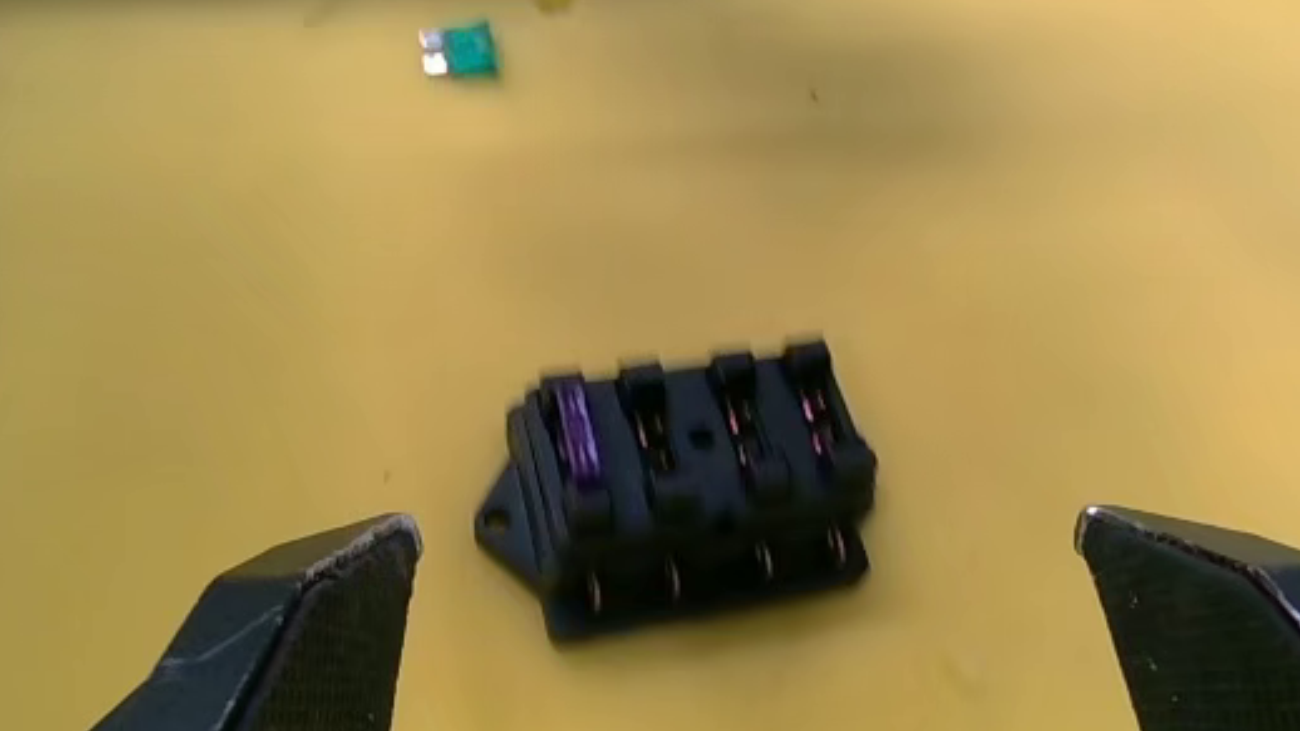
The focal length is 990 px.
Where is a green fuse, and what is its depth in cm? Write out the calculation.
Pixel: (450, 48)
Endpoints: (421, 56), (496, 48)
Size in the image = sqrt((496 - 421)**2 + (56 - 48)**2) = 75 px
Physical size ~ 2.0 cm
Depth = focal length * physical size / size in the image = 990 * 2.0 / 75 = 26.4 cm
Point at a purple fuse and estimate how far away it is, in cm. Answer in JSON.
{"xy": [578, 445], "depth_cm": 17.8}
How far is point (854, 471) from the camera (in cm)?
18.2
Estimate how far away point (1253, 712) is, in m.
0.076
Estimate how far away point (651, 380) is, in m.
0.185
